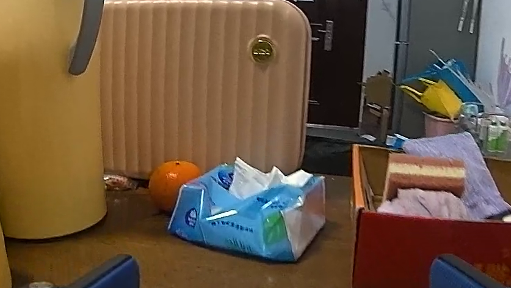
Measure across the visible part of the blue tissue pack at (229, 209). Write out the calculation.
Physical size ~ 14.6 cm
Edge pixels: (177, 203), (324, 222)
Size in pixels = sqrt((324 - 177)**2 + (222 - 203)**2) = 148 px
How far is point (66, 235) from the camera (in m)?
0.408
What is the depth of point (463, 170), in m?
0.383
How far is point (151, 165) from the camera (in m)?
0.549
